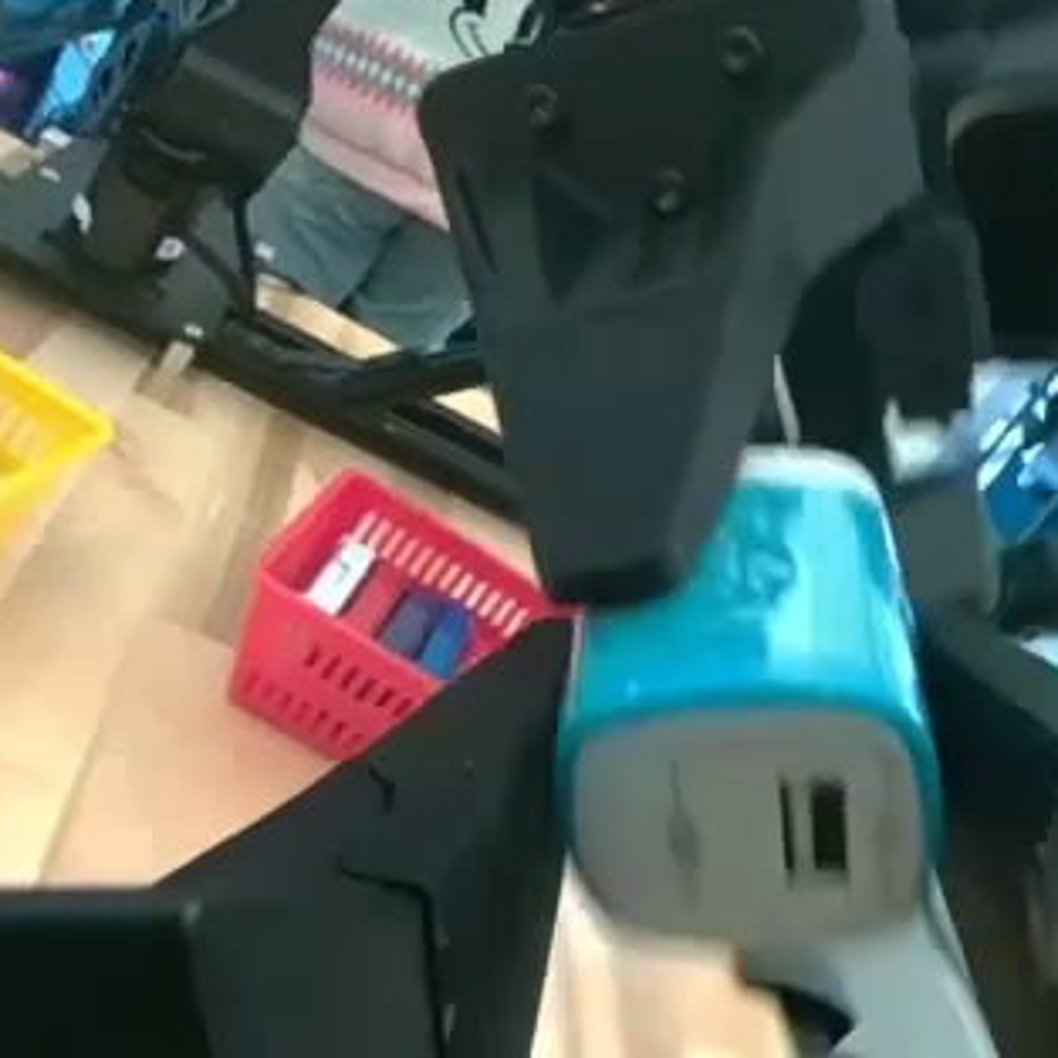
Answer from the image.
A grasp on the light-blue-and-white plastic power adapter at (738, 701) requires a jaw opening of about 2.6 cm.
The length of the light-blue-and-white plastic power adapter at (738, 701) is about 4.2 cm.
